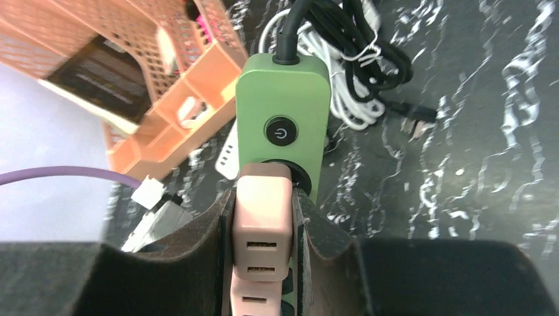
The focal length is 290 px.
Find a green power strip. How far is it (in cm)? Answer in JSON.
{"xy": [284, 92], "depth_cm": 13.4}
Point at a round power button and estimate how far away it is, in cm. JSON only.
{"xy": [280, 126], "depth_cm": 14.1}
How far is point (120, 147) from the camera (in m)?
0.527
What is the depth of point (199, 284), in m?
0.068
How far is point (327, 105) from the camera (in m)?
0.136
